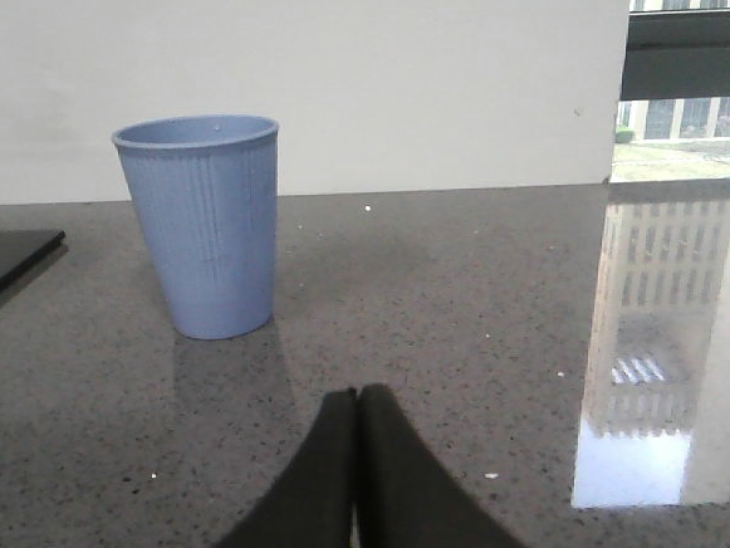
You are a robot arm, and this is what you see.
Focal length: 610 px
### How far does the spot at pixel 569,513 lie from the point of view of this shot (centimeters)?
21.2 centimeters

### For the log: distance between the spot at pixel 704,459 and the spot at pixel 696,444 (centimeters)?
0.9 centimeters

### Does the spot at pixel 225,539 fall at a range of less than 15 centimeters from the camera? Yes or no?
yes

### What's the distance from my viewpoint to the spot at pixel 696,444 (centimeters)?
24.3 centimeters

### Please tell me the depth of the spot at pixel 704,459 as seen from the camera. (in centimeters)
23.5 centimeters

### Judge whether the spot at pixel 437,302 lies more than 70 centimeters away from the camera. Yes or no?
no

